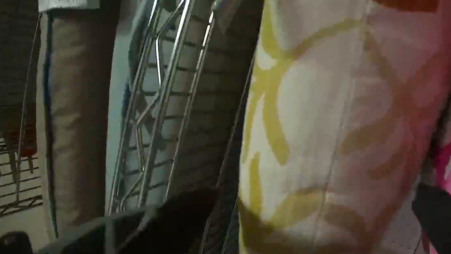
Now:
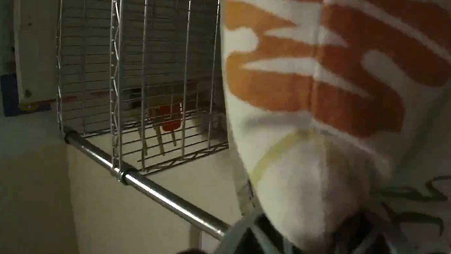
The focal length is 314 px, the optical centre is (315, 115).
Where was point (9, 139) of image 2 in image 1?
out of view
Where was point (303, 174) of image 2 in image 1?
moved
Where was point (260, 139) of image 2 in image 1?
moved
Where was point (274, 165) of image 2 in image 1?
moved
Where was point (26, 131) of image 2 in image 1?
out of view
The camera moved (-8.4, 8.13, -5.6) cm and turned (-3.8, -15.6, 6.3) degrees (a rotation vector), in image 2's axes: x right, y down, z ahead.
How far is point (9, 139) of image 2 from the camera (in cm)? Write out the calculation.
In image 1: out of view, so can't triangulate
Estimated depth ~ 56.8 cm
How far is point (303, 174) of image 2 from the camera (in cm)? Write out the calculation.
In image 1: it moved, so can't triangulate
Estimated depth ~ 8.8 cm
